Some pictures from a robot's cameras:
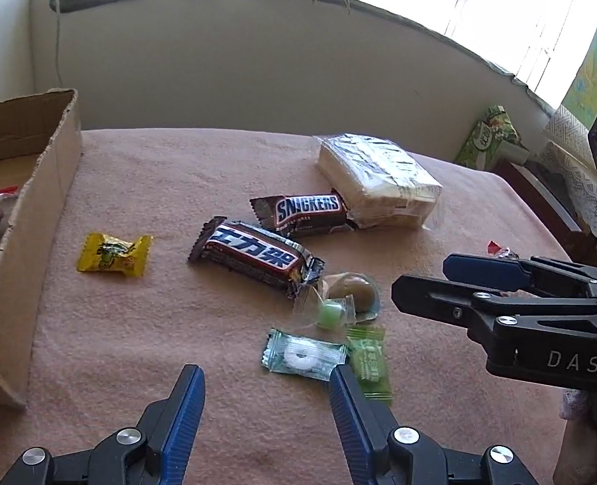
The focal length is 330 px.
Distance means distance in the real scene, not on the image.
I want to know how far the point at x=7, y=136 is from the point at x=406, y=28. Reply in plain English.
The straight-line distance between the point at x=7, y=136 and the point at x=406, y=28 is 31.7 inches.
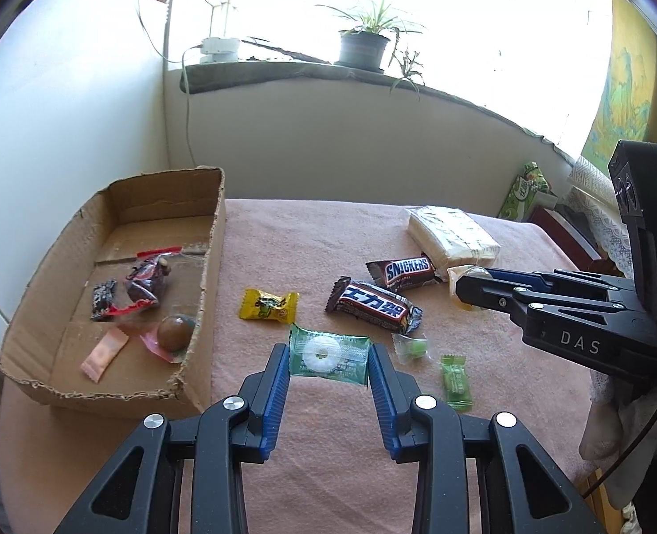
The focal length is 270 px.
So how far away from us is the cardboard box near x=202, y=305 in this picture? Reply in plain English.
Measured from the camera, the cardboard box near x=202, y=305 is 5.4 inches away.
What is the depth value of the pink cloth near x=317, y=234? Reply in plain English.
The z-distance from the camera to the pink cloth near x=317, y=234 is 12.2 inches.
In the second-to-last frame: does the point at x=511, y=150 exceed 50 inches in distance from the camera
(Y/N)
N
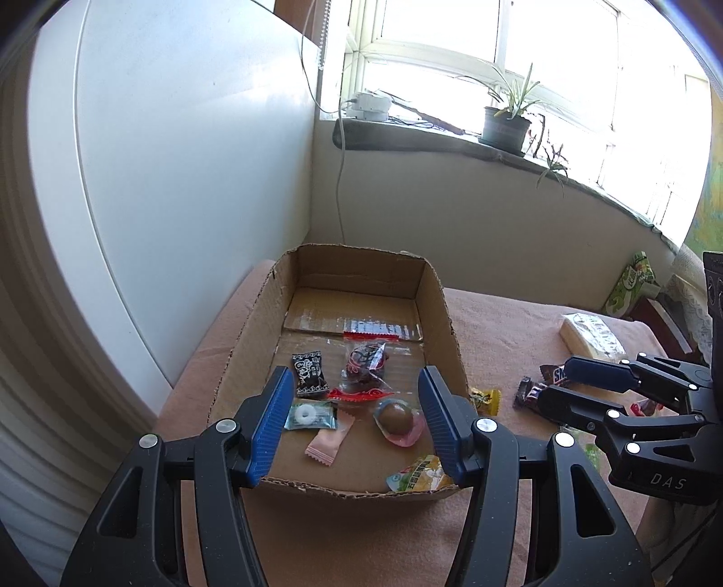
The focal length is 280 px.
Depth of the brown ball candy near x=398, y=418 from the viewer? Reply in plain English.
The brown ball candy near x=398, y=418 lies at roughly 8.1 inches from the camera.
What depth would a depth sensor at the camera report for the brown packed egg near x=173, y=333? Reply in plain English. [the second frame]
From where the picture was taken, the brown packed egg near x=173, y=333 is about 6.7 inches away.
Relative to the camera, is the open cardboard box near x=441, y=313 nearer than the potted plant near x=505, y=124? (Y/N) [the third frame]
Y
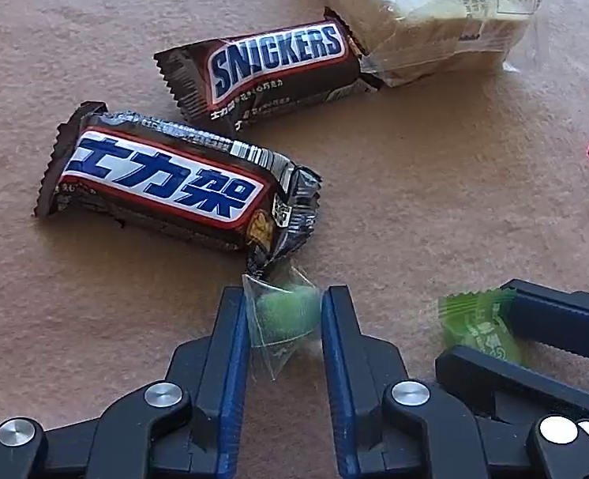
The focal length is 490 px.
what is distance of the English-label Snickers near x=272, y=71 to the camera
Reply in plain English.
Measured from the camera, the English-label Snickers near x=272, y=71 is 5.9 inches away.
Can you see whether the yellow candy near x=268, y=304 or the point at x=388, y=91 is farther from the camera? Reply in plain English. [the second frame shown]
Of the yellow candy near x=268, y=304 and the point at x=388, y=91, the one sitting further away is the point at x=388, y=91.
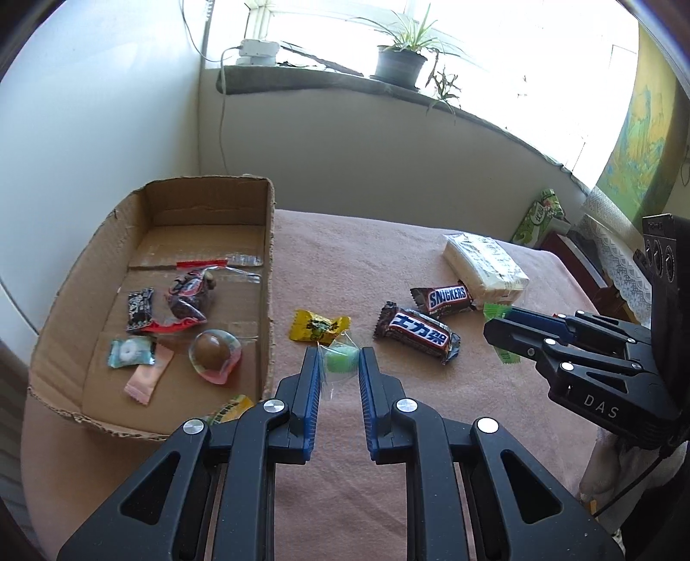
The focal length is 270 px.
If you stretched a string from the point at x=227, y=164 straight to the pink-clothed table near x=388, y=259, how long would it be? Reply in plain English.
The distance of the point at x=227, y=164 from the pink-clothed table near x=388, y=259 is about 21.9 inches.
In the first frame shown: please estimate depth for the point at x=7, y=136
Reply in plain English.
From the lens, the point at x=7, y=136 is about 8.5 inches away.
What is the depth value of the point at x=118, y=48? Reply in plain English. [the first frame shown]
The camera is separated from the point at x=118, y=48 by 20.3 inches.
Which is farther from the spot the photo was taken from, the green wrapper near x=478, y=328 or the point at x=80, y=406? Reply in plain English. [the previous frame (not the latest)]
Checking the green wrapper near x=478, y=328 against the point at x=80, y=406, the farther from the camera turns out to be the green wrapper near x=478, y=328.
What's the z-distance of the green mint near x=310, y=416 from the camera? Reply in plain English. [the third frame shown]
The camera is separated from the green mint near x=310, y=416 by 8.2 inches.
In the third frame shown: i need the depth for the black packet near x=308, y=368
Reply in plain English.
As far as I can tell, the black packet near x=308, y=368 is 9.7 inches from the camera.
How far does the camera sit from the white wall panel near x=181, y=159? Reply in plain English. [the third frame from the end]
From the lens, the white wall panel near x=181, y=159 is about 7.5 inches away.
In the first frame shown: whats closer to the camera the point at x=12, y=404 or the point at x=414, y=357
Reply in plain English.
Weighing the point at x=12, y=404 against the point at x=414, y=357 for camera distance, the nearer is the point at x=12, y=404.
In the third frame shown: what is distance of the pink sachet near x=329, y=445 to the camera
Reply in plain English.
The range from the camera to the pink sachet near x=329, y=445 is 7.6 inches.
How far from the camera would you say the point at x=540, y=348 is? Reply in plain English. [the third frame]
The estimated depth of the point at x=540, y=348 from the camera is 12.2 inches.
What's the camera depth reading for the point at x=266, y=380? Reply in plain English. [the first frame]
The depth of the point at x=266, y=380 is 6.1 inches.
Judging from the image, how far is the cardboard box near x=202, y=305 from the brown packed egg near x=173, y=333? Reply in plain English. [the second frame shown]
Measured in 3D, the distance from the cardboard box near x=202, y=305 to the brown packed egg near x=173, y=333 is 2.3 inches.
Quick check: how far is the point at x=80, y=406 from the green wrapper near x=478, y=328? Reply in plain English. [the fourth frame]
The distance of the point at x=80, y=406 from the green wrapper near x=478, y=328 is about 4.4 inches.
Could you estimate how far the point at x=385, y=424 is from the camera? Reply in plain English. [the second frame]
The scene depth at the point at x=385, y=424 is 3.0 inches.
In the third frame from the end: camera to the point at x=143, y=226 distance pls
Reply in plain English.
Looking through the camera, the point at x=143, y=226 is about 6.5 inches away.
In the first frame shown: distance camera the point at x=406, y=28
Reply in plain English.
From the lens, the point at x=406, y=28 is about 25.8 inches away.
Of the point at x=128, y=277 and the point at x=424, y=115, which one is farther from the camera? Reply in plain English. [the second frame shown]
Between the point at x=424, y=115 and the point at x=128, y=277, the object deeper in the scene is the point at x=424, y=115.
